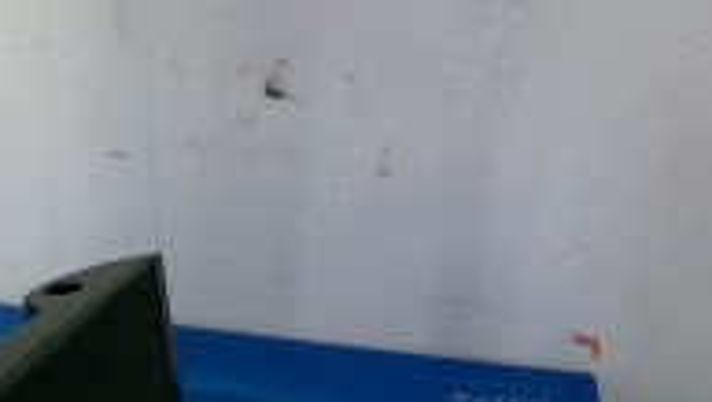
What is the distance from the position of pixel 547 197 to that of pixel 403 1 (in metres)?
0.077

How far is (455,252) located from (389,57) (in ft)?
0.222

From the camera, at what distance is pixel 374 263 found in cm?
27.5

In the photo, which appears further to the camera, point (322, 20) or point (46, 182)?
point (46, 182)

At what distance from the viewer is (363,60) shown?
0.845 ft

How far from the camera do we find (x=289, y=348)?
0.920 feet

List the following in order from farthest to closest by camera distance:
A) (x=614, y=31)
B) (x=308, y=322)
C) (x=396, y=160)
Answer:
(x=308, y=322)
(x=396, y=160)
(x=614, y=31)

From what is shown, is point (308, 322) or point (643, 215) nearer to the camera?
point (643, 215)

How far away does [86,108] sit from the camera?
0.276 m

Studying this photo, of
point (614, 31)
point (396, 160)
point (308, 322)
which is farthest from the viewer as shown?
point (308, 322)

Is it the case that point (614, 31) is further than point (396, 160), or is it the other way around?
point (396, 160)

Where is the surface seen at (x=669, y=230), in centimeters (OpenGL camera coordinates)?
(10.5, -0.9, -25.6)

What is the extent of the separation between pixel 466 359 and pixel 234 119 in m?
0.112

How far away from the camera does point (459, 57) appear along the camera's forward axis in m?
0.252

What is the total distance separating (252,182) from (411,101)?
59mm

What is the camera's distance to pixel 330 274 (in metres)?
0.279

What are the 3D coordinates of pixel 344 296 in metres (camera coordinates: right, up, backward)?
(-0.003, -0.033, -0.280)

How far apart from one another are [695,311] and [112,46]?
8.26 inches

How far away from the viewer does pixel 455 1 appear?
0.248 metres

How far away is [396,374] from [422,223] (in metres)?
0.051

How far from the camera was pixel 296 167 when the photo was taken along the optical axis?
27.0cm

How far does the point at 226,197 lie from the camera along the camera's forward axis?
277mm

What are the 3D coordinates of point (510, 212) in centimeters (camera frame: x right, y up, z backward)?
(5.2, -0.4, -26.3)
